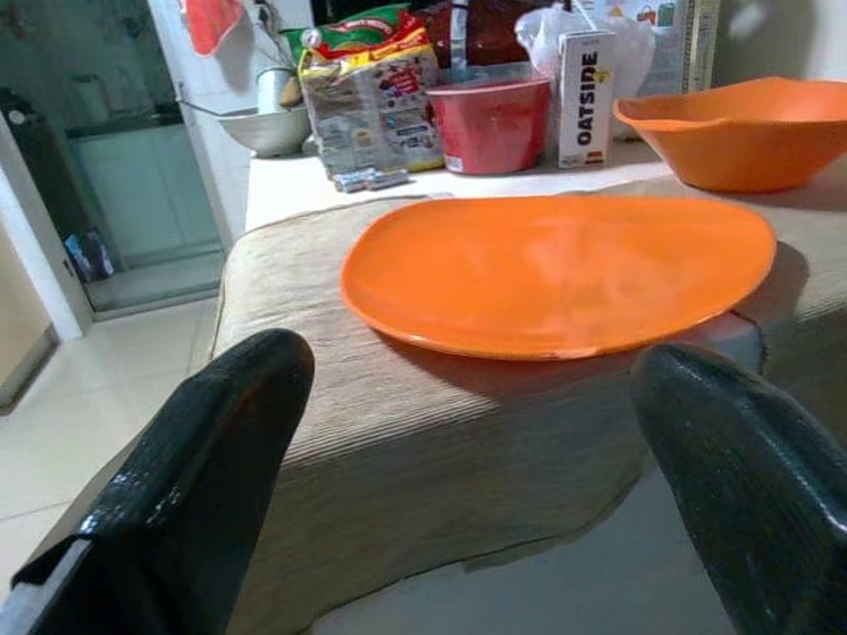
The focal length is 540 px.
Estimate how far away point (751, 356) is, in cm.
23.9
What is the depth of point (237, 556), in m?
0.072
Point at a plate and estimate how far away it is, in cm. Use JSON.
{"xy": [606, 274], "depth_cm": 28.1}
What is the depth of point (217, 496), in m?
0.066
